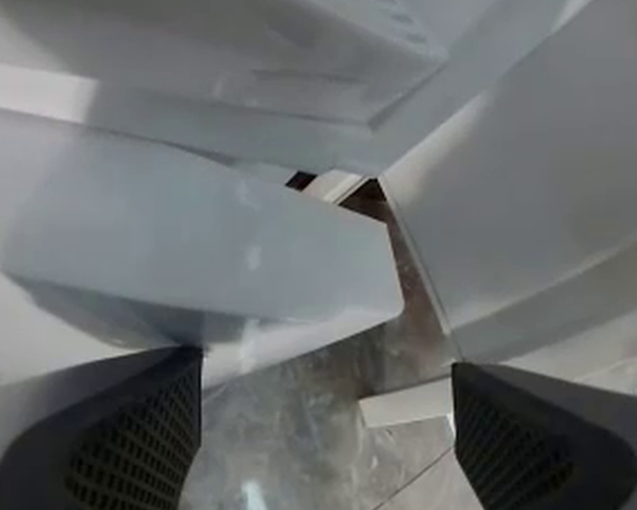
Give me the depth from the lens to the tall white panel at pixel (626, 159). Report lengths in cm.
28.9
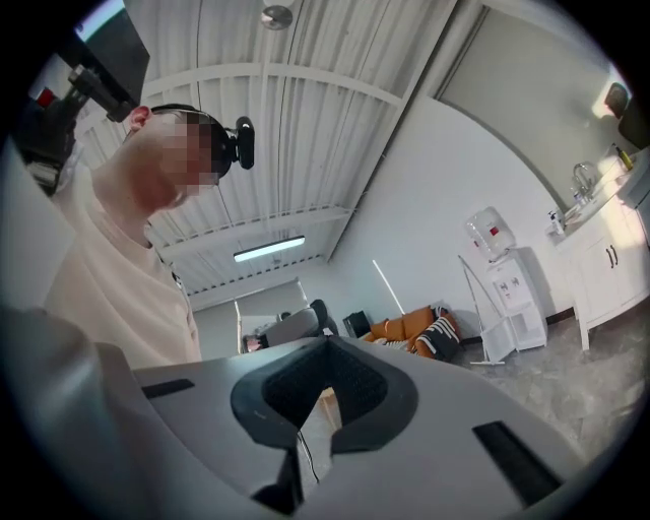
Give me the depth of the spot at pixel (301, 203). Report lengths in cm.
235.2
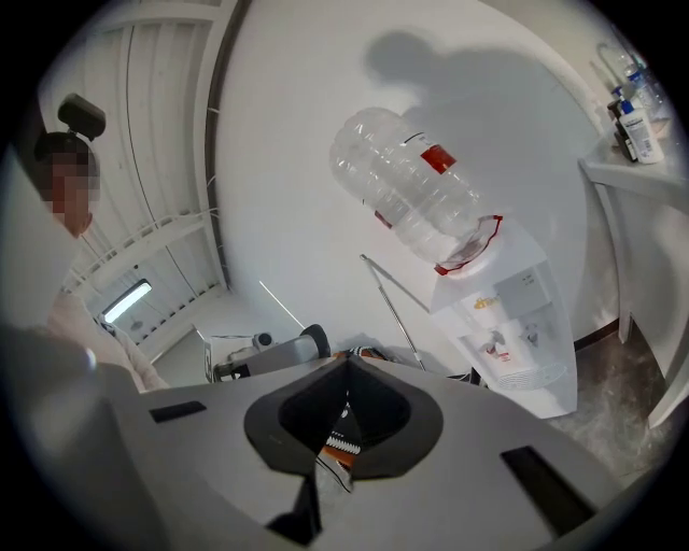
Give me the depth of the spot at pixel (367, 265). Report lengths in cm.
77.3
